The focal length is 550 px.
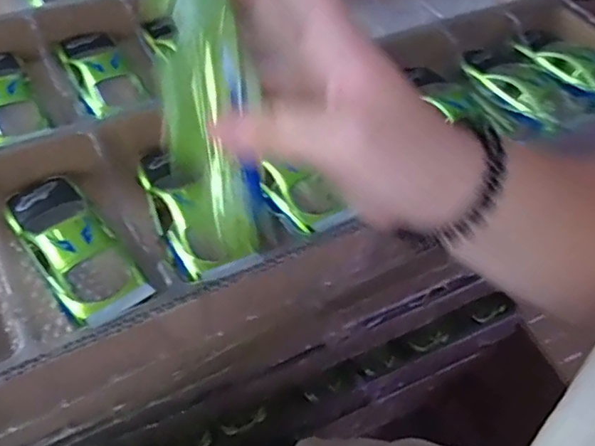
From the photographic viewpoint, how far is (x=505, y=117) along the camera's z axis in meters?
0.491

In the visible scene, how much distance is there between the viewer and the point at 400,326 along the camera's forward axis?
65.5 cm

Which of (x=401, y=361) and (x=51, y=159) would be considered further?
(x=401, y=361)

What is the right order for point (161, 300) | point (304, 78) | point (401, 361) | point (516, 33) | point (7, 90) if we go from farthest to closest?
point (401, 361) > point (516, 33) > point (7, 90) > point (161, 300) > point (304, 78)

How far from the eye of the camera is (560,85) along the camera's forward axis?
0.521 metres

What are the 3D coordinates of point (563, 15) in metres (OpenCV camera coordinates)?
(0.260, -0.206, 0.563)

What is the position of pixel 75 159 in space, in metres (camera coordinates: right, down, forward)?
(-0.155, -0.044, 0.367)

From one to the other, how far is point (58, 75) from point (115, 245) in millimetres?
181

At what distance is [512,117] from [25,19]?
41.4 centimetres

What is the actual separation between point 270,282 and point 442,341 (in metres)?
0.415

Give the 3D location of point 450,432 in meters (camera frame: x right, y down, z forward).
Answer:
(0.286, 0.398, 1.091)

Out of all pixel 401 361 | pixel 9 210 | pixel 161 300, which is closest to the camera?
pixel 161 300

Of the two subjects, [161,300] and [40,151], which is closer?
[161,300]

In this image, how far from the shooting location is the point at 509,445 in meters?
1.068

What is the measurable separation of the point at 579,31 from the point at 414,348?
379 millimetres

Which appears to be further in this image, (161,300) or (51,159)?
(51,159)

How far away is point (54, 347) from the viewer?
26.9cm

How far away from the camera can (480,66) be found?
1.702 feet

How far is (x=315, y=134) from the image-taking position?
21.7 cm

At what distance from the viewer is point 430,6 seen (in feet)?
1.995

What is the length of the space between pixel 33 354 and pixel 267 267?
0.440 feet

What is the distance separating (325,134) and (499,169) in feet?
0.268

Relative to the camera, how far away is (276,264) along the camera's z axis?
32.5 cm
